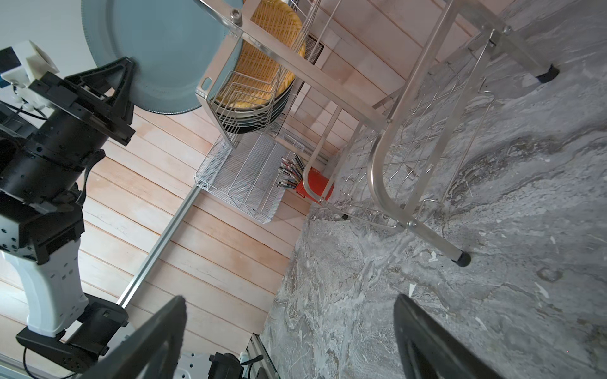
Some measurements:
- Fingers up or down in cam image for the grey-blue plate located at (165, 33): Up.
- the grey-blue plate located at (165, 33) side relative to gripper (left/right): Left.
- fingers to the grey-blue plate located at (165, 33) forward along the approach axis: 29.5 cm.
